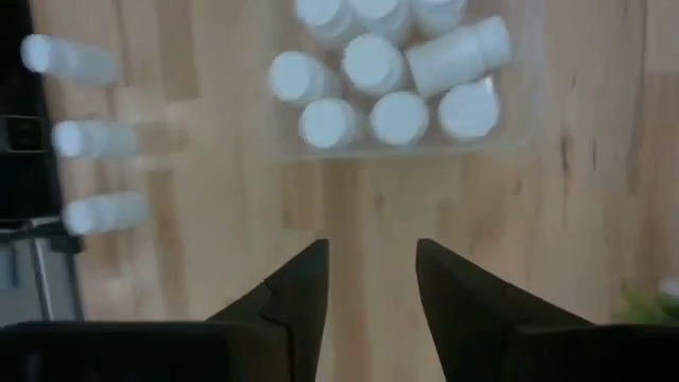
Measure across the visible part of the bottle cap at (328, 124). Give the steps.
Real size ≈ 3.6 cm
Endpoints: (328, 99), (328, 148)
Apparent size = 148 - 99 = 49 px
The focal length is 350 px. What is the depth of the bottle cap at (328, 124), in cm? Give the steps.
Distance = focal length * real size / apparent size = 350 * 3.6 / 49 = 25.7 cm
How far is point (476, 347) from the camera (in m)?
0.068
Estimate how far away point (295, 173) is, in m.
0.350
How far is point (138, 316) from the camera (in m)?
0.440
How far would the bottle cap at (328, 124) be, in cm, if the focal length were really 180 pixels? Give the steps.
Distance = focal length * real size / apparent size = 180 * 3.6 / 49 = 13.2 cm
